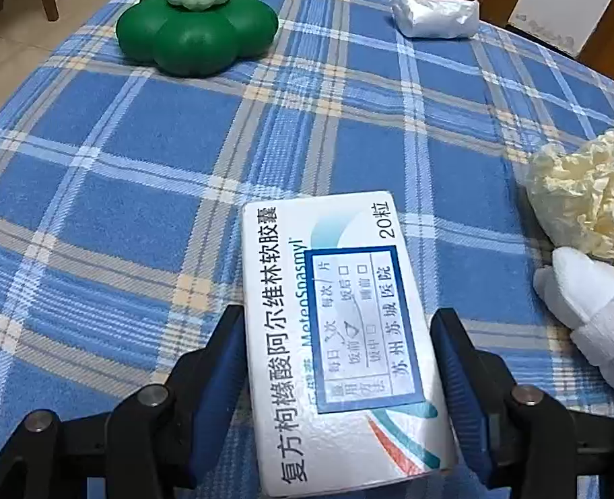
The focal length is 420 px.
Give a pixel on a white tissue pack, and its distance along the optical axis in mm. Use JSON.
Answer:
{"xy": [435, 14], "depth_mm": 258}

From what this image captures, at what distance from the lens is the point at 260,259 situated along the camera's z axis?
0.120 m

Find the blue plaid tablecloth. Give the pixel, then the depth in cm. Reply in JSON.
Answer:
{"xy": [115, 235], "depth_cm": 15.0}

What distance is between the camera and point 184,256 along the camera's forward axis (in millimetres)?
151

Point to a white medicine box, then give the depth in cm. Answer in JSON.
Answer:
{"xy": [337, 302], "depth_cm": 11.2}

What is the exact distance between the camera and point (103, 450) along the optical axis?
69 millimetres

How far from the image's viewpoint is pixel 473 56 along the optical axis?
27.5cm

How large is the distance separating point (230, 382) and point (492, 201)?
15.6 cm

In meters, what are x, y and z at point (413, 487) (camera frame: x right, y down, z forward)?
(0.033, 0.080, 0.118)

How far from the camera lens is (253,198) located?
0.170 metres

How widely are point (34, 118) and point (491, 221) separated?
9.33 inches

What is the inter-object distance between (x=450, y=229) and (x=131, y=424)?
0.499 feet

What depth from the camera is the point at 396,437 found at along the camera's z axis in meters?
0.093

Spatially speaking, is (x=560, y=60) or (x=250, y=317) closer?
(x=250, y=317)

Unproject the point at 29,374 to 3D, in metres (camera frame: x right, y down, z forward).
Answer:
(-0.098, 0.046, 0.117)

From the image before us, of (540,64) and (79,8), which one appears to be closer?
(540,64)

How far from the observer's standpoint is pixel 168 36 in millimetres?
187

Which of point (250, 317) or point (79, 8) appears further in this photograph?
point (79, 8)

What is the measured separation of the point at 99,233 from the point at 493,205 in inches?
7.11

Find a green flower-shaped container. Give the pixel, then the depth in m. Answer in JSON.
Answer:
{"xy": [196, 29], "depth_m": 0.189}

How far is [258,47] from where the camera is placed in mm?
214
